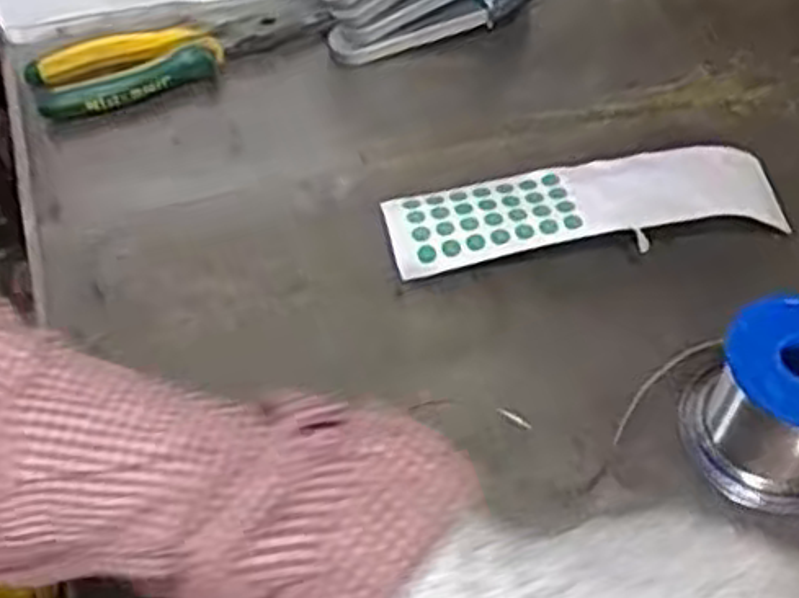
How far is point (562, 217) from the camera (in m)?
0.555
